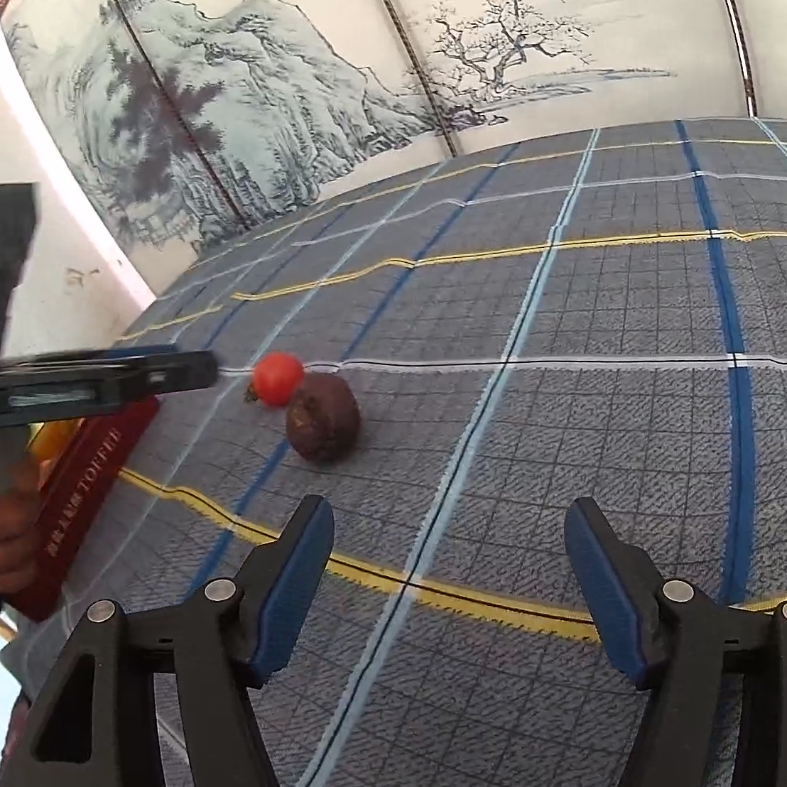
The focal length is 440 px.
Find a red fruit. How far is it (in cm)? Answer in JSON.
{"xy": [278, 378], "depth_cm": 23.4}
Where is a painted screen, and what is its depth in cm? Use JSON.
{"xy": [303, 84], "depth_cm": 60.2}
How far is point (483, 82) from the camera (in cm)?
55.2
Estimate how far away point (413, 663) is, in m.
0.119
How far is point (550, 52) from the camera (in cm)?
48.4
